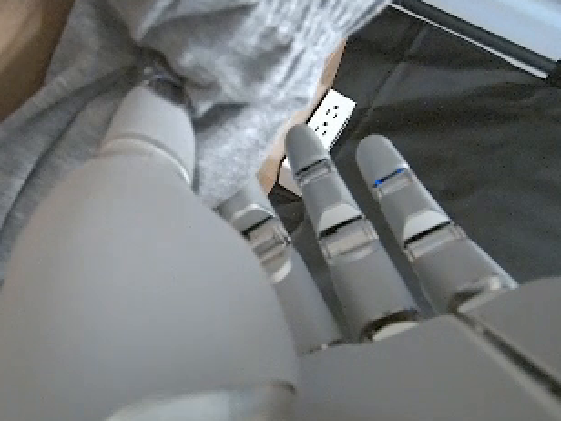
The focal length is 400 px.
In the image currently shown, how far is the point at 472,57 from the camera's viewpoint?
72.5 cm

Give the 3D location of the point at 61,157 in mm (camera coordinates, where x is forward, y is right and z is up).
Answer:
(119, -69, 16)

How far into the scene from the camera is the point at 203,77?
0.108 m

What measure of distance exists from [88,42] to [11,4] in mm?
23

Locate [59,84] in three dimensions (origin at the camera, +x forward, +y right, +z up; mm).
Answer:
(115, -67, 35)

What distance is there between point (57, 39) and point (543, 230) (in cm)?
71.9

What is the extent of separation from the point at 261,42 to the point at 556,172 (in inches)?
27.76

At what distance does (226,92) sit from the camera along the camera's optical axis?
0.359ft

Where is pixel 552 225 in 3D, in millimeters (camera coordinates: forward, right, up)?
(683, 386, -25)

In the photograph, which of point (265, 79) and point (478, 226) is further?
point (478, 226)

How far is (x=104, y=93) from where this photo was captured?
0.390ft

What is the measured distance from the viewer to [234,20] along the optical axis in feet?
0.346

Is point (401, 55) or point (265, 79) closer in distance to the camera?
point (265, 79)

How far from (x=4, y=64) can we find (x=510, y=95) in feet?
2.417

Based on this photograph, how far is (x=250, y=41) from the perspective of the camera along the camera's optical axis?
107mm

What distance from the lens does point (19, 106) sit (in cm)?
12.2

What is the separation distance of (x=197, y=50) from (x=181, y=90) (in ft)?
0.036

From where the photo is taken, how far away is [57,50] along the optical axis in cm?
12.4

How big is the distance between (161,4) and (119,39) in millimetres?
21

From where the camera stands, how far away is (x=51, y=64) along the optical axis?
12.5cm
